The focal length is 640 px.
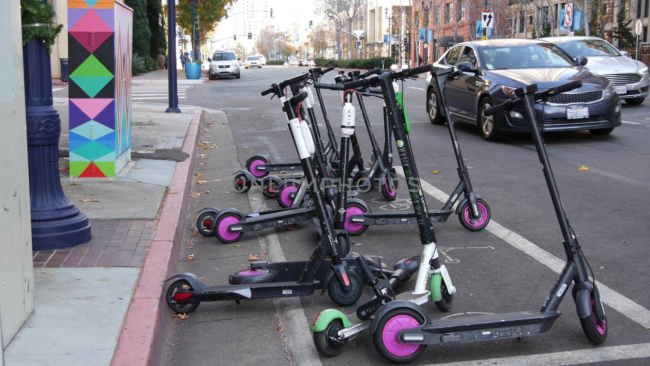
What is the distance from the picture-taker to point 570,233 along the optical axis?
3.61 m

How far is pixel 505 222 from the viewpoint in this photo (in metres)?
6.16

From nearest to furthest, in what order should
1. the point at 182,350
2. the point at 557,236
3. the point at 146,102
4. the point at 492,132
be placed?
the point at 182,350 < the point at 557,236 < the point at 492,132 < the point at 146,102

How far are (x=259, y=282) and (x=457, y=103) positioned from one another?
8.87 metres

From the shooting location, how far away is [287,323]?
404 cm

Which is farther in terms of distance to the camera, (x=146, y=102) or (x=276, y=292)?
(x=146, y=102)

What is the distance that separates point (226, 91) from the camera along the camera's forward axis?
26.5 meters

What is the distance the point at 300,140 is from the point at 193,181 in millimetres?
4840

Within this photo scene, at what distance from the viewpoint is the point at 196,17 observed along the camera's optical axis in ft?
139

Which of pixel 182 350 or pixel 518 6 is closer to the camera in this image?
pixel 182 350

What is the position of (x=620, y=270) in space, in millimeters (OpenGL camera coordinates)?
(2197, -650, -4781)

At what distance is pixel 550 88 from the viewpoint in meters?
3.50

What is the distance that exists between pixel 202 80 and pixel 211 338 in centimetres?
3426

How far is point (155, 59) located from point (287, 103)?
52.0 m

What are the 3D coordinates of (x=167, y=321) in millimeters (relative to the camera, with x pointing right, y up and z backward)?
(-979, -863, -4004)

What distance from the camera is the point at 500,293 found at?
439cm

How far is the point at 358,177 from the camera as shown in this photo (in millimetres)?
7312

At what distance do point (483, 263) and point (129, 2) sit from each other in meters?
38.6

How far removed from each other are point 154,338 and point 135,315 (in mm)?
304

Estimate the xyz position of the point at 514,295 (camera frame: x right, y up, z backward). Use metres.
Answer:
(1.27, -0.76, -4.34)

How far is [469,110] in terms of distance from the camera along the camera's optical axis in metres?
11.9

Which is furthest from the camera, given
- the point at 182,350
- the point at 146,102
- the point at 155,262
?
the point at 146,102

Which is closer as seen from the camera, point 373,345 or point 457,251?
point 373,345
